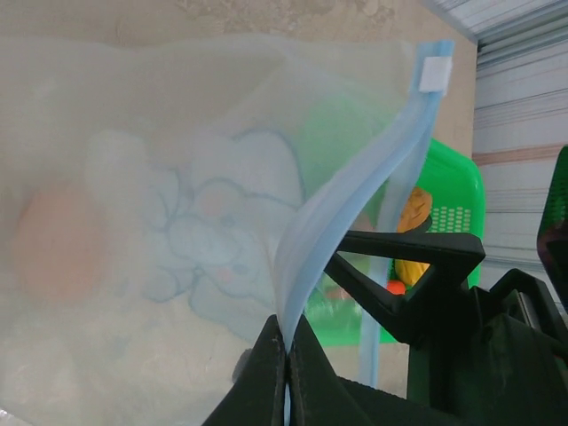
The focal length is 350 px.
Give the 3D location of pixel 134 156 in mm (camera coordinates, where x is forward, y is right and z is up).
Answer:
(337, -143, 53)

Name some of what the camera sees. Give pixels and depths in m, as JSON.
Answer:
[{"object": "zip-top bag", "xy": [178, 133], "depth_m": 0.362}]

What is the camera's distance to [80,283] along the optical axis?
308mm

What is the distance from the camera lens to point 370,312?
182 millimetres

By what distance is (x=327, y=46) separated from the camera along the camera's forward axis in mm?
482

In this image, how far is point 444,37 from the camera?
2.150 feet

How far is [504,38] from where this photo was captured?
732 millimetres

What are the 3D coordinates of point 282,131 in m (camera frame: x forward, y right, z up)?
(0.414, 0.003, 0.094)

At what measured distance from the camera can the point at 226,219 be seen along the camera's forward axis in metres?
0.374

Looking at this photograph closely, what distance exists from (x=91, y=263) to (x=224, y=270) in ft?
0.415

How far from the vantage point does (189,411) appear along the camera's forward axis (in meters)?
0.348

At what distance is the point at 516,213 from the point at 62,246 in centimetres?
79.0

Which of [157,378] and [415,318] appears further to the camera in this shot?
[157,378]

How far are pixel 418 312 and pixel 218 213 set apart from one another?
24.6 cm

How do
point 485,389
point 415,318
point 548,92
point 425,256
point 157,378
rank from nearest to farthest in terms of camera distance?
point 485,389 < point 425,256 < point 415,318 < point 157,378 < point 548,92

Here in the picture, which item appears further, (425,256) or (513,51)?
(513,51)

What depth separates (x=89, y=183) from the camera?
12.35 inches

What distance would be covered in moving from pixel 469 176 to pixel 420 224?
0.107m
